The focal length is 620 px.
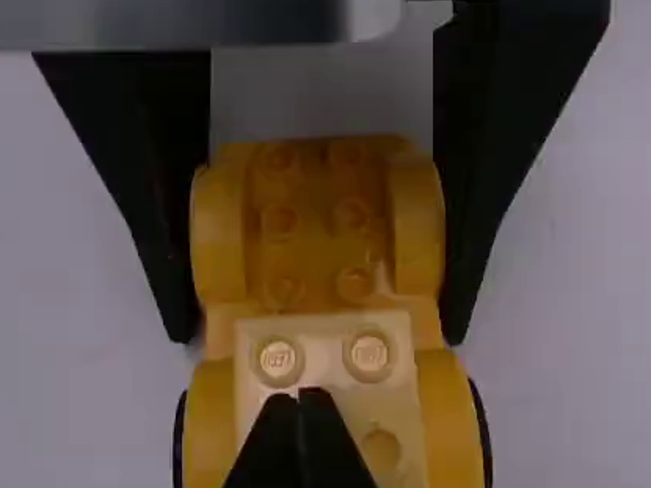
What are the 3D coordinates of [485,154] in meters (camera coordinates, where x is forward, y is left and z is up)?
(0.115, -0.030, 0.017)

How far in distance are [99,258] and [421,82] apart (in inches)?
4.18

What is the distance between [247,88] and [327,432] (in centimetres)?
13.0

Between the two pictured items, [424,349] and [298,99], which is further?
[298,99]

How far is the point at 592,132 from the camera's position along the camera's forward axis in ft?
0.58

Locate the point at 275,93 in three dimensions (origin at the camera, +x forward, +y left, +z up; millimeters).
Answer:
(184, 15, 46)

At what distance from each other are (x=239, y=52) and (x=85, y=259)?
7.9 cm

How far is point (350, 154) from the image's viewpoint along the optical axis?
0.444 ft

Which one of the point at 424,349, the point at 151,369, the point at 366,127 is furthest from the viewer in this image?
the point at 366,127

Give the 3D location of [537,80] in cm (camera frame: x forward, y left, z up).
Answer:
(10.5, -3.6, 2.8)

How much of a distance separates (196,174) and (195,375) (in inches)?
1.68

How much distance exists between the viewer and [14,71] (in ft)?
0.61

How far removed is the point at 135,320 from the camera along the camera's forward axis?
0.16 meters

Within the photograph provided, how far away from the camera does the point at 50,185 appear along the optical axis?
6.74 inches

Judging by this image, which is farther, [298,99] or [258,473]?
[298,99]

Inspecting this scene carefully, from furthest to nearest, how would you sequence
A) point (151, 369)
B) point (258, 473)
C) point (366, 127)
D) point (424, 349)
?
point (366, 127)
point (151, 369)
point (424, 349)
point (258, 473)

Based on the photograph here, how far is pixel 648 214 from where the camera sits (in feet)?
0.55

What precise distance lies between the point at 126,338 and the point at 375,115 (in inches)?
3.67

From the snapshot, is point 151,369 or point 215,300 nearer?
point 215,300

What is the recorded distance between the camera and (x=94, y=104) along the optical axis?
10.9 cm

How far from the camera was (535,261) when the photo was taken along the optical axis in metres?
0.16

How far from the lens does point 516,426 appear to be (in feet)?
0.48
